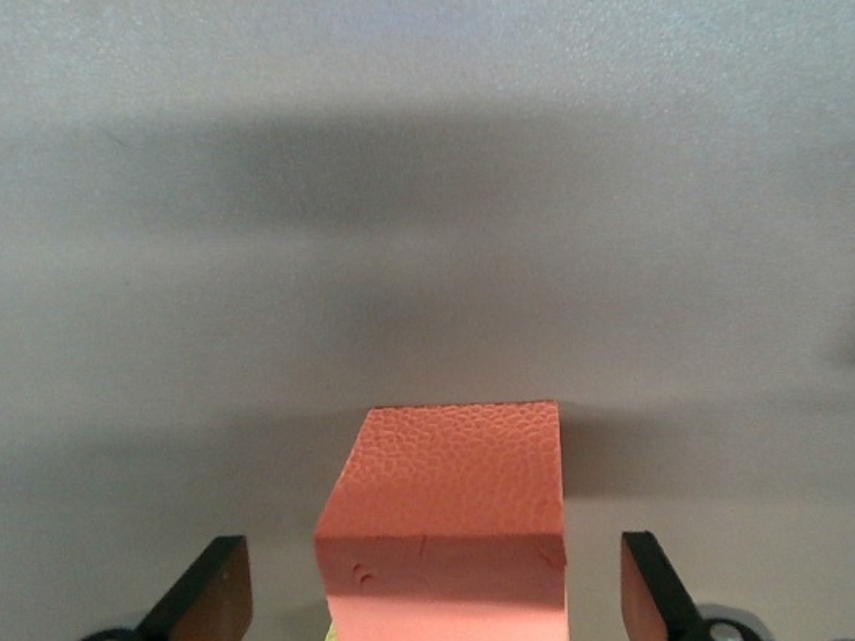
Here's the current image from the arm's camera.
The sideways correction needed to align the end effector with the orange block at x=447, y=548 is 0.4 centimeters right.
